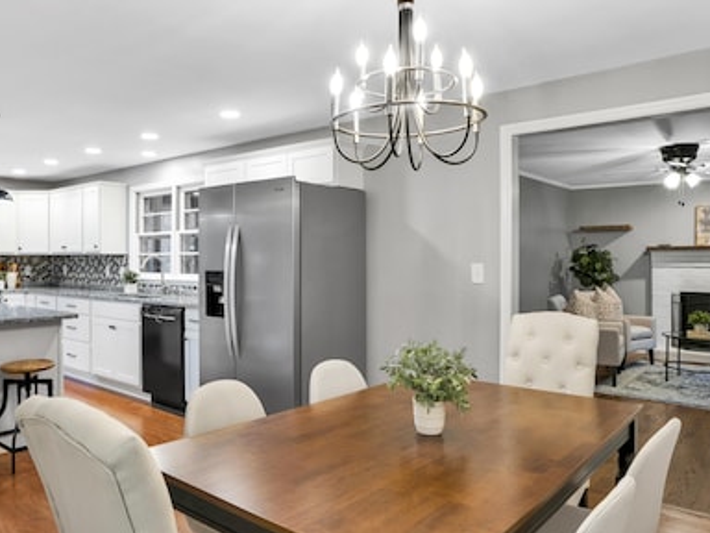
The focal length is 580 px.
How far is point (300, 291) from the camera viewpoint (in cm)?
373

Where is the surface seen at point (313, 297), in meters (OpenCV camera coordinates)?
(-0.29, 0.20, 3.81)

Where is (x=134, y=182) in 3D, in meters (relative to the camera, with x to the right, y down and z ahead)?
(-2.50, -0.95, 6.33)

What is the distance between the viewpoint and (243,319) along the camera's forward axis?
157 inches

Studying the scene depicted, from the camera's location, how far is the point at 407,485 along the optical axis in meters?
1.44

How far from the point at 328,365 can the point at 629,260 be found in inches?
288

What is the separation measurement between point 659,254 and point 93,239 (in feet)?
24.2

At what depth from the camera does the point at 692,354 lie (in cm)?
746

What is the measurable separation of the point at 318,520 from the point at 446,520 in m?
0.27

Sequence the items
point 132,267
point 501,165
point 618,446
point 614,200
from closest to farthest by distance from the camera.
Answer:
point 618,446 < point 501,165 < point 132,267 < point 614,200

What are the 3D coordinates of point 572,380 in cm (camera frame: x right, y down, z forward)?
(97, 52, 278)

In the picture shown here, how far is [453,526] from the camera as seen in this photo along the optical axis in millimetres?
1234

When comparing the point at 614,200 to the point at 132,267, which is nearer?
the point at 132,267

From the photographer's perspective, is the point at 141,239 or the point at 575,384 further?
the point at 141,239

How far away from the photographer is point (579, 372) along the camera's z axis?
9.05 ft

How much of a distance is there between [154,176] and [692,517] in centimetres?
533

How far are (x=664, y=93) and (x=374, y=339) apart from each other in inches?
90.6

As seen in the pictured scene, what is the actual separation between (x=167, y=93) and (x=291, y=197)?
1.02 m

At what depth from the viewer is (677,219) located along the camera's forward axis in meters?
8.42

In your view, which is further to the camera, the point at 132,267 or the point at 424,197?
the point at 132,267

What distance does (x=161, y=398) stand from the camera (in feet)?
15.9

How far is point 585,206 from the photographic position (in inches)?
357

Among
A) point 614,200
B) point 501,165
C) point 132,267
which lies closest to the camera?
point 501,165
